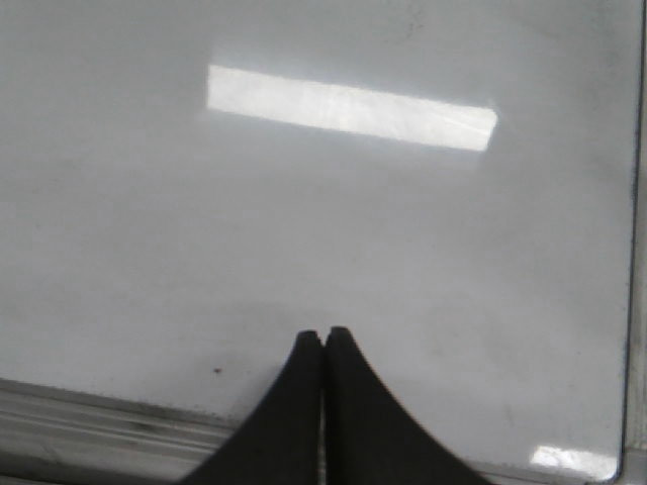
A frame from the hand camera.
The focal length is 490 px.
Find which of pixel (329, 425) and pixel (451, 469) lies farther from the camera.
Pixel (329, 425)

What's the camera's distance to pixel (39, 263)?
~16.1 centimetres

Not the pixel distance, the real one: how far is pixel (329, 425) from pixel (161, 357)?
~8.9 centimetres

